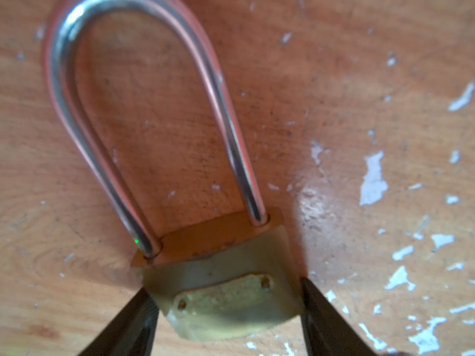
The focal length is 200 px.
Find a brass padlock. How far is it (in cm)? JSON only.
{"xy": [217, 272], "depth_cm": 6.9}
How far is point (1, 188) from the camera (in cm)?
7.5
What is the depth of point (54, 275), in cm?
9.3
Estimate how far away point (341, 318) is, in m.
0.070
